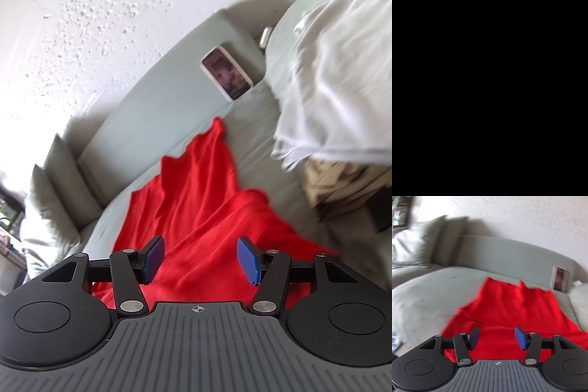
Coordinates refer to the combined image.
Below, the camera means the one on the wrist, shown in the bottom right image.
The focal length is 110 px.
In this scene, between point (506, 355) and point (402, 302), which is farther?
point (402, 302)

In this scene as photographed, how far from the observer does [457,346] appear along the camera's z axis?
7.8 centimetres

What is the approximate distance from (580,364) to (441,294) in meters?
0.401

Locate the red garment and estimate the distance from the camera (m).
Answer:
(512, 310), 0.341 m

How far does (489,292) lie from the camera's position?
44.3 cm

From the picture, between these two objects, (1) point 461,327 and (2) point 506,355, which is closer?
(2) point 506,355

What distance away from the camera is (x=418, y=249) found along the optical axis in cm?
64.7

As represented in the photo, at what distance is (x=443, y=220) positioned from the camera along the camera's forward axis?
70.0 cm

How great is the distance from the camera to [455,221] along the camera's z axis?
0.746 metres

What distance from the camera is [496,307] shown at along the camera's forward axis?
343 mm

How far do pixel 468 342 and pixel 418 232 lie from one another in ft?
3.189

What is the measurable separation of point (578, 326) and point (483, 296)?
1.263 ft

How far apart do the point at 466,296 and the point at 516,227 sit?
677 millimetres

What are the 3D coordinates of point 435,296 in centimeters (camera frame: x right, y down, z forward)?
(-18.3, 0.7, 34.4)

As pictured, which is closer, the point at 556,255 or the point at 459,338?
the point at 459,338

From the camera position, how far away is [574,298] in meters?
0.497

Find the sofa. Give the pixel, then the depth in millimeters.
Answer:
(426,289), 386 millimeters

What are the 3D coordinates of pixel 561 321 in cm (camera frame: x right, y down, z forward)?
(22.6, 8.5, 29.6)

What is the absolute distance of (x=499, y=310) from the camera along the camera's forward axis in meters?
0.330
